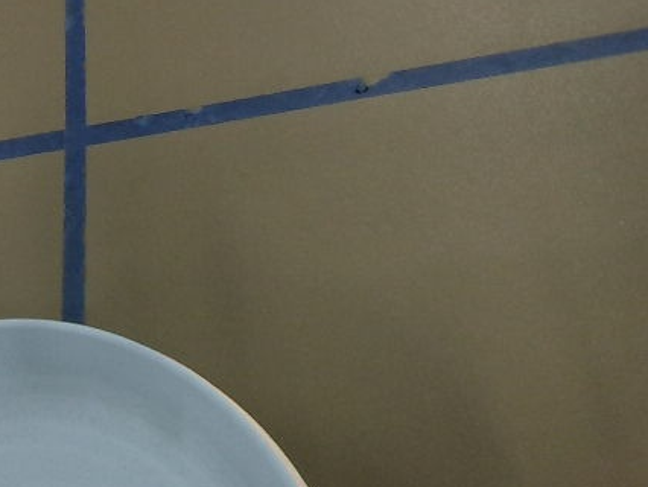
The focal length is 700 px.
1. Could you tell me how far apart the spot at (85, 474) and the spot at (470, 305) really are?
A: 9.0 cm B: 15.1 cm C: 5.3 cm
B
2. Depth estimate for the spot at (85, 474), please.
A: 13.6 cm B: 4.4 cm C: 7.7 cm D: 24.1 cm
D
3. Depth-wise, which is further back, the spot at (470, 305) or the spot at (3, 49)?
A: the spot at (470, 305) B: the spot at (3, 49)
B
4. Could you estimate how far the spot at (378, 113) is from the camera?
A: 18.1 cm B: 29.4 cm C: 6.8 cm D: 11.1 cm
B
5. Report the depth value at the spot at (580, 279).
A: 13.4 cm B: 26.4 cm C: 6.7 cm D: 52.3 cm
B
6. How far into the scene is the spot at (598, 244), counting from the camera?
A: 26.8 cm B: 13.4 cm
A
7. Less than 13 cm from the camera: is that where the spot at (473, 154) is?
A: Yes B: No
B
